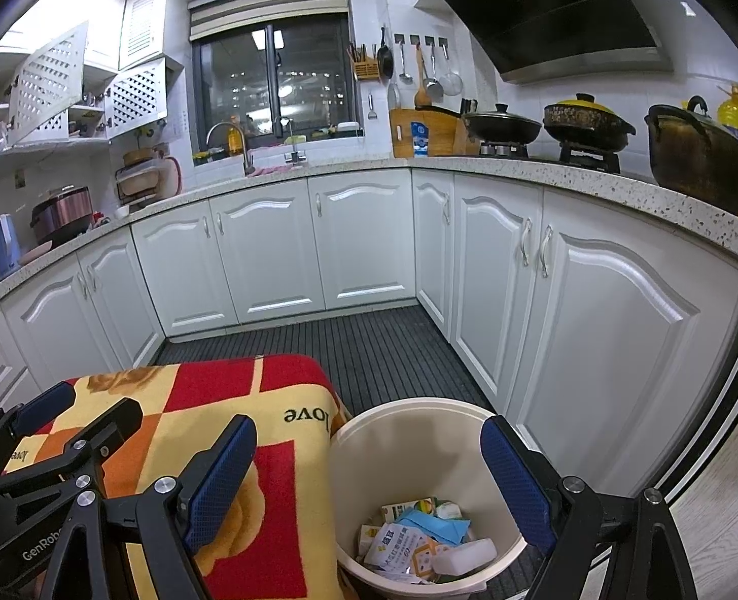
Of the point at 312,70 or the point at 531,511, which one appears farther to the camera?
the point at 312,70

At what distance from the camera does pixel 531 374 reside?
0.661m

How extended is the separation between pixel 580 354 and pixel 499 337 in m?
0.330

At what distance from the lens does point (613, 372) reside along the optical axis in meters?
0.399

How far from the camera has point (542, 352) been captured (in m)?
0.616

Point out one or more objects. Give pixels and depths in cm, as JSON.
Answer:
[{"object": "dark ribbed floor mat", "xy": [361, 340], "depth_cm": 138.3}, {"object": "white block", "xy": [464, 558], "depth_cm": 25.9}, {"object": "sink tap", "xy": [247, 160], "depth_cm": 156.1}, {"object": "speckled counter", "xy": [564, 170], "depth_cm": 42.7}, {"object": "cream round bin", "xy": [412, 441], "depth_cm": 41.9}]

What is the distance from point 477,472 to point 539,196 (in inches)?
20.78

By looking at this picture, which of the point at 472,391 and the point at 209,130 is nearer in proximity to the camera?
the point at 472,391

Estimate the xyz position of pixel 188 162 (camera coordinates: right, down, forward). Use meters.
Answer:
(-1.110, -0.896, 1.595)

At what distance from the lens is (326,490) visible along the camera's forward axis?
238 mm

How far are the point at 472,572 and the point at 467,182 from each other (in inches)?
36.11

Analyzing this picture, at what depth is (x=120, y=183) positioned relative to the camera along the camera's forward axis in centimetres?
134.0

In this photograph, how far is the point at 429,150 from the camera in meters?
1.502

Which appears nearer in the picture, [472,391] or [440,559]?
[440,559]

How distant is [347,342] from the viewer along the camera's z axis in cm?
137.3

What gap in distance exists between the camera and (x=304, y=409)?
319 mm

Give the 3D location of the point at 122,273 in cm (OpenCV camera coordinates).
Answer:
(-112.3, -15.8, 110.6)

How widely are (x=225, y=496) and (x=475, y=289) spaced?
0.940 meters
